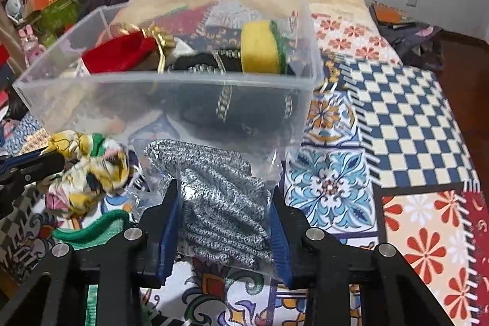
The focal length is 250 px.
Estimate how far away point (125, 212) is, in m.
0.140
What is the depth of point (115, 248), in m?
0.067
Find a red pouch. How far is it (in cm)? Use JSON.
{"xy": [117, 56], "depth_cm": 21.7}
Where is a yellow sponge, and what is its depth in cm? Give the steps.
Location: (262, 47)
Edge pixels: (240, 46), (278, 46)
Size in the image = 278 - 240 = 38 px
Real size ~ 2.5 cm
Depth = focal length * real size / size in the image = 250 * 2.5 / 38 = 16.4 cm
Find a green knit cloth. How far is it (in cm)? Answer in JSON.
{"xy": [89, 235], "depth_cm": 12.7}
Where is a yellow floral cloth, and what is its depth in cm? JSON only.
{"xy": [89, 175], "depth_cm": 15.8}
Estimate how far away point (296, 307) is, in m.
0.102
